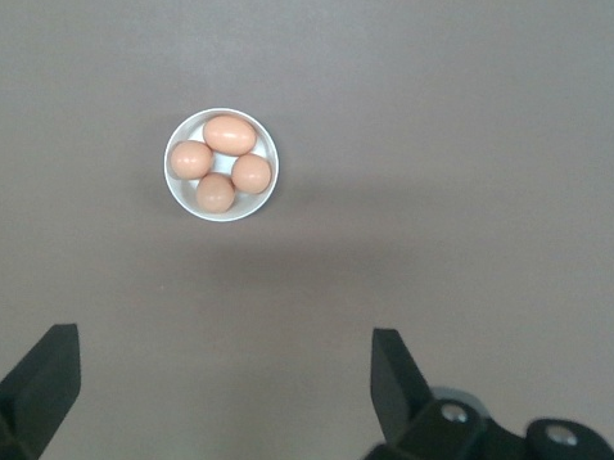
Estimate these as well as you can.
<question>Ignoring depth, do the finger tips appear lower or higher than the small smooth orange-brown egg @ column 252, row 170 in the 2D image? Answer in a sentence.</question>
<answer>In the 2D image, the finger tips appear lower than the small smooth orange-brown egg @ column 252, row 170.</answer>
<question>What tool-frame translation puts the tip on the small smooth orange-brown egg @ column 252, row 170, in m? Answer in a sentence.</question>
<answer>You'd move 0.003 m to the right, 0.007 m up and 0.356 m forward.</answer>
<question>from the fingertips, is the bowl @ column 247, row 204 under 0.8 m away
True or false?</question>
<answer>true</answer>
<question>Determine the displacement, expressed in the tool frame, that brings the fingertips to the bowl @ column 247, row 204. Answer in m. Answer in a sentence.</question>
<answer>Measured from the fingertips in the gripper's own frame, the bowl @ column 247, row 204 lies 0.002 m to the left, 0.032 m down and 0.367 m forward.</answer>
